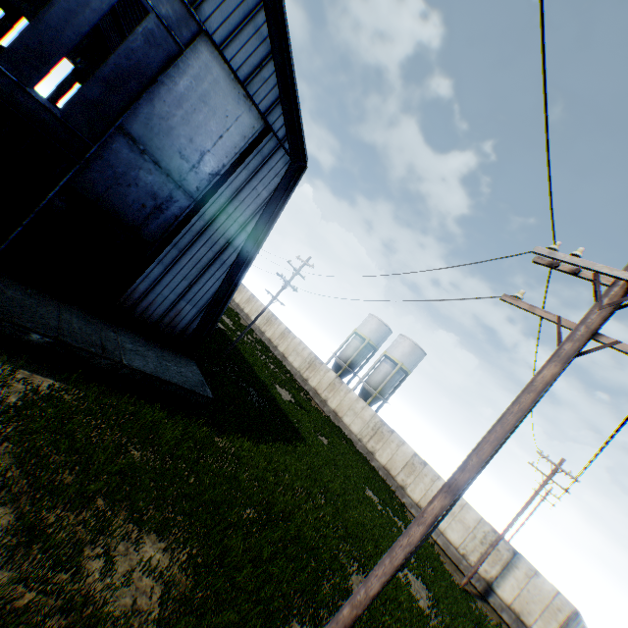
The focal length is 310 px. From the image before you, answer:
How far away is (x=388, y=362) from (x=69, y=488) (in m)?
35.1

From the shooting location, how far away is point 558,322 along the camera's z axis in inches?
185

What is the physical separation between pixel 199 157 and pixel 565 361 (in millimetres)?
13338

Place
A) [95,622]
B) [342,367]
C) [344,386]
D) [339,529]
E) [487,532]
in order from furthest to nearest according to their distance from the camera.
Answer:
1. [342,367]
2. [344,386]
3. [487,532]
4. [339,529]
5. [95,622]

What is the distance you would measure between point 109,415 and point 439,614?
620 inches

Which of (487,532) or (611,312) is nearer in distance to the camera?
(611,312)

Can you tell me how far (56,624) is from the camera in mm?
4805

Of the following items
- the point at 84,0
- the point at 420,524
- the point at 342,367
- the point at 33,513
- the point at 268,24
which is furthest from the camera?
the point at 342,367

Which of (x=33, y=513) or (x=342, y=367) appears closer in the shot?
(x=33, y=513)

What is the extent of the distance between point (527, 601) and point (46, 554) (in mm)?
26550

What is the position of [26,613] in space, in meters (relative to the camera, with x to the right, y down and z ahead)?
(-3.92, 4.08, 4.27)

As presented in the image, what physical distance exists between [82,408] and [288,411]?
15842 mm

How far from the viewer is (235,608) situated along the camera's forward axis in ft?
21.9

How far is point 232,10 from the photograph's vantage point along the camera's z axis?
10977 mm

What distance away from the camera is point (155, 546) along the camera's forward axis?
7.04 meters

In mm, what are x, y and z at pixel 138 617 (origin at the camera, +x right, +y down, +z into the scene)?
(-3159, 5478, 5664)

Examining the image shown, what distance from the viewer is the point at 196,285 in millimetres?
14852

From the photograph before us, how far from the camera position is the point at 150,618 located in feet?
18.9

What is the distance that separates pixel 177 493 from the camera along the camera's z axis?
28.9 feet

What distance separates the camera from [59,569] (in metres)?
5.26

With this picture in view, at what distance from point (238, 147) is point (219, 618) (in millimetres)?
14797

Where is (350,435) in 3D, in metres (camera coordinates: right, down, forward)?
(3.54, 11.64, 30.17)

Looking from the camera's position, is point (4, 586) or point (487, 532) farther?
point (487, 532)
